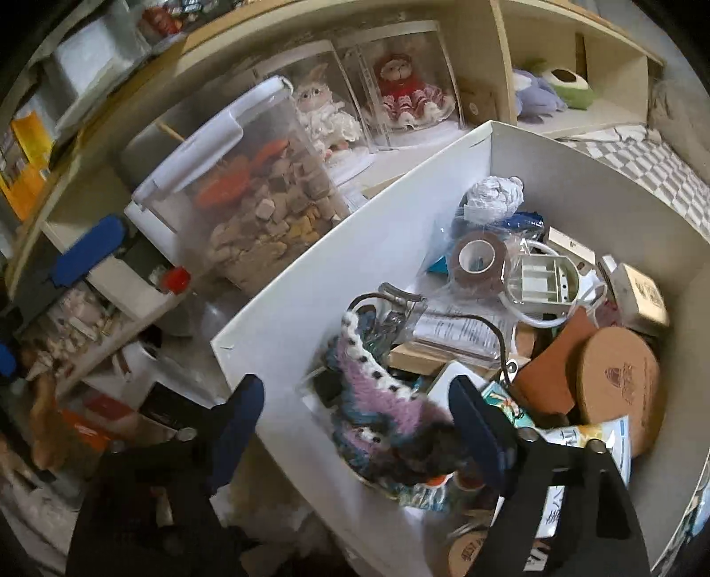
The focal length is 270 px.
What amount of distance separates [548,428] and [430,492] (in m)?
0.087

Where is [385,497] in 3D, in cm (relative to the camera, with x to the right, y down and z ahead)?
(1.9, 13.1, 15.3)

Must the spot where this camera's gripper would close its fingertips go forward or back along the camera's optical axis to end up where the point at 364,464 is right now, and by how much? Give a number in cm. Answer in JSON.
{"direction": "forward", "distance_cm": 2.1}

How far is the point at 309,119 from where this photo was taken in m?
0.323

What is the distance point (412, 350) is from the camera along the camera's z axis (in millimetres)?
182

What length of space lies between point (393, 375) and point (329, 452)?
2.96 inches

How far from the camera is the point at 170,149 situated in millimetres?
397

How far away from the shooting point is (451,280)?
7.93 inches

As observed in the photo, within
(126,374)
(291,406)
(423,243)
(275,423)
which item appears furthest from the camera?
(126,374)

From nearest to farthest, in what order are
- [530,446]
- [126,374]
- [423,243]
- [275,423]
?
[530,446] < [275,423] < [423,243] < [126,374]

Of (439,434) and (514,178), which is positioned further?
(514,178)

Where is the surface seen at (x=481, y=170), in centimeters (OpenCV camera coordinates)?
(12.6, -13.9, 23.5)

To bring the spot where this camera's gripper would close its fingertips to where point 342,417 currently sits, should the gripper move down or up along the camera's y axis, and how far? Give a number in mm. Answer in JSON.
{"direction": "down", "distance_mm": 29}

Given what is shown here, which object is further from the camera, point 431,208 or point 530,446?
point 431,208

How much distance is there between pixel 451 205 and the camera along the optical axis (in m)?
0.231

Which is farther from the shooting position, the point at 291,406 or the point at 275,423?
the point at 291,406

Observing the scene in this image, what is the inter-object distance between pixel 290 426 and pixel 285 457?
42 mm

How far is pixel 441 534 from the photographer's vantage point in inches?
5.31

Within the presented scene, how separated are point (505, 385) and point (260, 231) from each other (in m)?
0.205

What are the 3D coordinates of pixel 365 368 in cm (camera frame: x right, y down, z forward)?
(0.4, 3.3, 14.3)

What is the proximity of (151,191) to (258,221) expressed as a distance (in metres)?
0.086

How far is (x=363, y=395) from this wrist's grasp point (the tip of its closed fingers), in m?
0.018

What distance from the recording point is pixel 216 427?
73 millimetres

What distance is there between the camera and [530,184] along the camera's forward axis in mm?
222

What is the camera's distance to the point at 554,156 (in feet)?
0.584

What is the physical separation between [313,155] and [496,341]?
179 millimetres

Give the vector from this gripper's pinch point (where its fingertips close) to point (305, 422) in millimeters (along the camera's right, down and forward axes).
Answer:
(-36, 43, 44)
